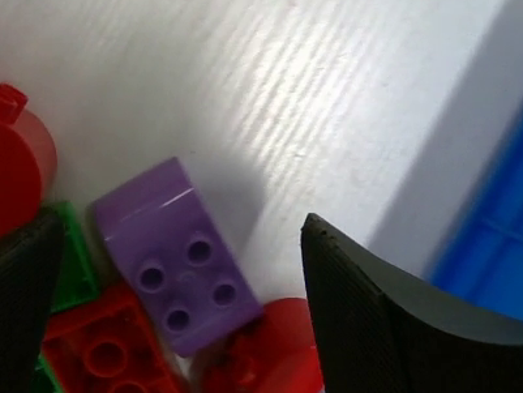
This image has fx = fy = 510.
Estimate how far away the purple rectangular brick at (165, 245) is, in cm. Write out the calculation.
Actual size ~ 5.8 cm
Opposite edges: (129, 180), (219, 340)
Apparent size = sqrt((219 - 129)**2 + (340 - 180)**2) = 184 px
Depth = focal length * actual size / apparent size = 510 * 5.8 / 184 = 16.1 cm
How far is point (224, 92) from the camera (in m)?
0.165
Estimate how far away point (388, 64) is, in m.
0.170
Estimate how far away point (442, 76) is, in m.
0.174
